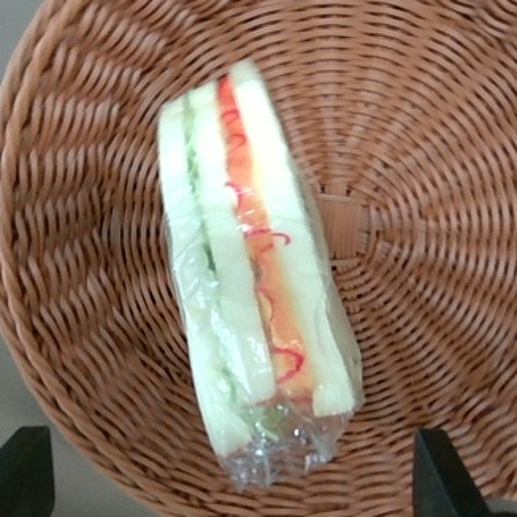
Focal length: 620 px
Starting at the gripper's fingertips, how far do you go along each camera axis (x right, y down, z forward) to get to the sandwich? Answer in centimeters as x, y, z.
[0.2, -3.7, 3.6]
